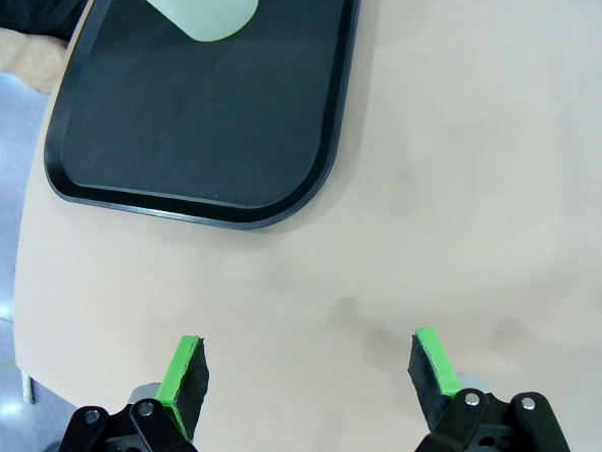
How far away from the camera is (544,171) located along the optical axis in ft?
0.656

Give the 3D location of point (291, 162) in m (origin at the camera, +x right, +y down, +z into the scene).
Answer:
(-0.006, -0.040, 0.233)

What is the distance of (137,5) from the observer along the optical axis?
0.280 meters

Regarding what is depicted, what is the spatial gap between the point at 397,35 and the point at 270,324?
0.704ft

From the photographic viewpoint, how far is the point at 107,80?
0.910 feet

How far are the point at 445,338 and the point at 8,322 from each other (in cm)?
201.0

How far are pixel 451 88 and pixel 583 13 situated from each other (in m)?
0.154

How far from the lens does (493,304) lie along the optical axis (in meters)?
0.201

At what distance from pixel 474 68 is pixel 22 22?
1.648 ft

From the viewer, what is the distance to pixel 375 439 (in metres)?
0.208

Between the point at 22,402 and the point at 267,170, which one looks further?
the point at 22,402

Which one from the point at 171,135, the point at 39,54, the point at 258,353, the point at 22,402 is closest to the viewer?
the point at 258,353

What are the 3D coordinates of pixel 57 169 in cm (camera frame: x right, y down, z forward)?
(-21.5, -5.1, 27.6)

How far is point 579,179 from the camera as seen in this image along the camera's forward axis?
0.194m

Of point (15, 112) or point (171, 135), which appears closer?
point (171, 135)

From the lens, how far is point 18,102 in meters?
1.476

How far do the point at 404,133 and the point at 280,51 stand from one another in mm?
105

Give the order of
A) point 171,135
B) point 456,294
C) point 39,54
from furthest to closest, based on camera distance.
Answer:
1. point 39,54
2. point 171,135
3. point 456,294

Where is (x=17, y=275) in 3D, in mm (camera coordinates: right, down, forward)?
(-285, 47, 292)

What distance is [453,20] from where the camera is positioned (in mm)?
220

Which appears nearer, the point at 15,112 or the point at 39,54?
the point at 39,54

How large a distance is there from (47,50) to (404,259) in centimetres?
47.4

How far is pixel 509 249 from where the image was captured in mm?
202
